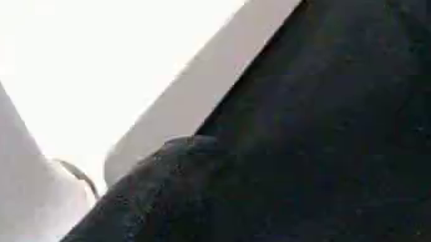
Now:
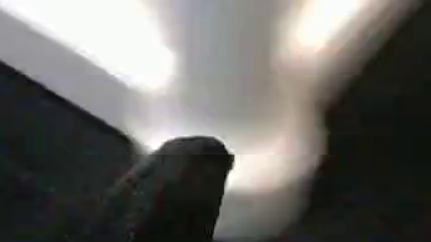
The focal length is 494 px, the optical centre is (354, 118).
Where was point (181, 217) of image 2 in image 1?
on the gripper
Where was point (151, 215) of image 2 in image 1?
on the gripper
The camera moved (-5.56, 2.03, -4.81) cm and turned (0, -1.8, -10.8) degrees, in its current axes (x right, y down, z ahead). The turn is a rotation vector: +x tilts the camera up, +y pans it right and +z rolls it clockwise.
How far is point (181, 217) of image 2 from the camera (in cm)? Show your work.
Same point in image 1: it moves with the camera, so can't triangulate
Depth by eye ≈ 7.8 cm
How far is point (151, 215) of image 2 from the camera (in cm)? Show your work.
Same point in image 1: it moves with the camera, so can't triangulate
Depth by eye ≈ 7.1 cm
